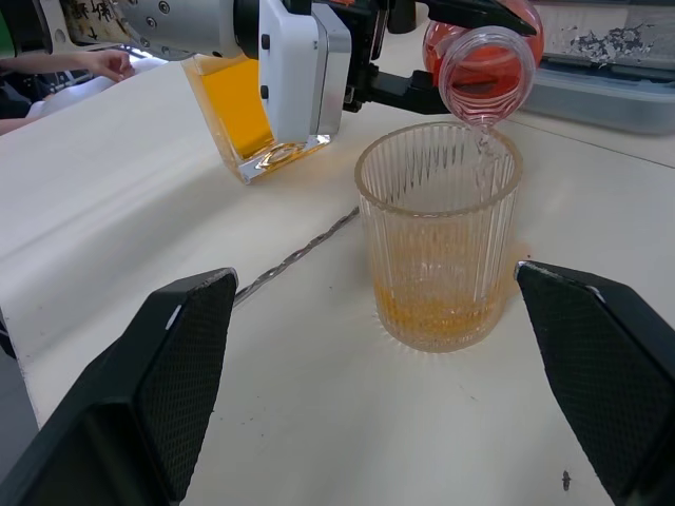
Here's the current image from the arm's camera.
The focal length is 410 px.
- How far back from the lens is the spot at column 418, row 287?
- 183 millimeters, roughly.
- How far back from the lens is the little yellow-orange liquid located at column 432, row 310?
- 192 millimeters, roughly.
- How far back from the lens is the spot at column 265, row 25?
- 167 millimeters, roughly.
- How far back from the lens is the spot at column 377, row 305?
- 230 millimeters, roughly.
